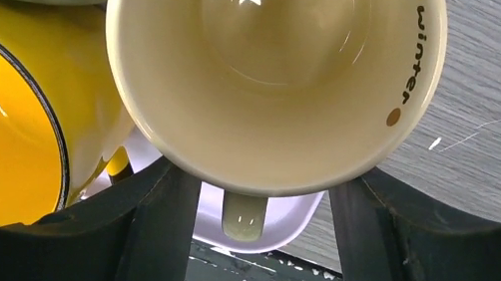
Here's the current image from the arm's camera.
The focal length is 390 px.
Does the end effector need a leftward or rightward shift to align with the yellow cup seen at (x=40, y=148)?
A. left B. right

A. left

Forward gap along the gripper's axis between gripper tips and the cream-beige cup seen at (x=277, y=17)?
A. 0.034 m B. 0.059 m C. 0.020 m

A. 0.034 m

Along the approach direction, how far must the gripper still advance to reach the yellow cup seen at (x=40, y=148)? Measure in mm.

17 mm

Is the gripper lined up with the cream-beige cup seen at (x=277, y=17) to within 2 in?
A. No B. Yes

B. Yes

